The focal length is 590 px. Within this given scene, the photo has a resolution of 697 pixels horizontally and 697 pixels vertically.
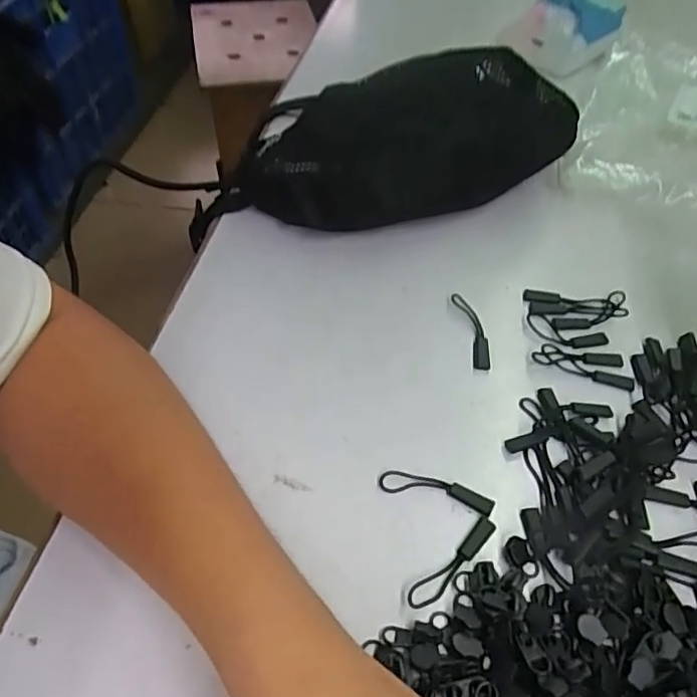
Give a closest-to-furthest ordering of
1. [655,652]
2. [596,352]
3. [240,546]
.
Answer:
1. [240,546]
2. [655,652]
3. [596,352]

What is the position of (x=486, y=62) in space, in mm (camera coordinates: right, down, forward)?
(104, -214, 441)

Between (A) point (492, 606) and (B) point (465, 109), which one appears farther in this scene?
(B) point (465, 109)

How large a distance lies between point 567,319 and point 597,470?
115 mm

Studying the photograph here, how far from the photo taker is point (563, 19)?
0.586m

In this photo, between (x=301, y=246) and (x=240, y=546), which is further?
(x=301, y=246)

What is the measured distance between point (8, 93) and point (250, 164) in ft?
2.911

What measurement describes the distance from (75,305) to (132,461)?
10.7 cm

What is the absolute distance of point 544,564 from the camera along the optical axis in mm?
290

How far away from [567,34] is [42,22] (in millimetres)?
1464

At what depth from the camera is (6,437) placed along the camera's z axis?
0.868 feet

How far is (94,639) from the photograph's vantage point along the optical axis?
0.861 ft

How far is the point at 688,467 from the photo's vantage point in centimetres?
32.8

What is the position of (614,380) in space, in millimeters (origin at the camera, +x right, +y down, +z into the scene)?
(165, 20, 365)

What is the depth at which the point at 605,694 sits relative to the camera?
0.815ft

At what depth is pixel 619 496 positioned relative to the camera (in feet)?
0.992

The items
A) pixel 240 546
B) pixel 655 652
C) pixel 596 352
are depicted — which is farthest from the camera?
pixel 596 352

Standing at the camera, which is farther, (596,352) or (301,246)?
(301,246)

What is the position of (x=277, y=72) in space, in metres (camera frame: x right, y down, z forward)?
(-0.146, -0.569, 1.215)

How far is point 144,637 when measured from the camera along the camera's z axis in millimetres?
265

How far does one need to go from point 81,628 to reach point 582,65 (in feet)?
2.198

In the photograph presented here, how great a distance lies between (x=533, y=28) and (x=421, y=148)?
327mm

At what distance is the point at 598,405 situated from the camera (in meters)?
0.352
